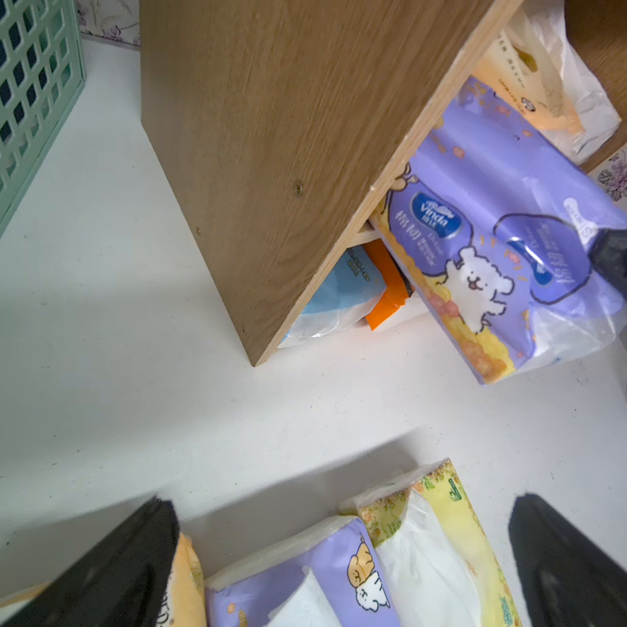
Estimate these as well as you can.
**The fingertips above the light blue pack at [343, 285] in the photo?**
No.

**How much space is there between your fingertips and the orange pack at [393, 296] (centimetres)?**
Roughly 22.5 cm.

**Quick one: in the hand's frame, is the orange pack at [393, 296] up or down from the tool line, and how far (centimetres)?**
Down 3.9 cm.

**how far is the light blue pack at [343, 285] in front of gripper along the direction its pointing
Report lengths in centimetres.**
21.3 cm.

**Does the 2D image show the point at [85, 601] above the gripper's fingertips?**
No.

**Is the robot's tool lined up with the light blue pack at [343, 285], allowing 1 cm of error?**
no

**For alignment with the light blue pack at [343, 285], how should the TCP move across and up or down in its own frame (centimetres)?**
Left 0.3 cm / down 2.7 cm.

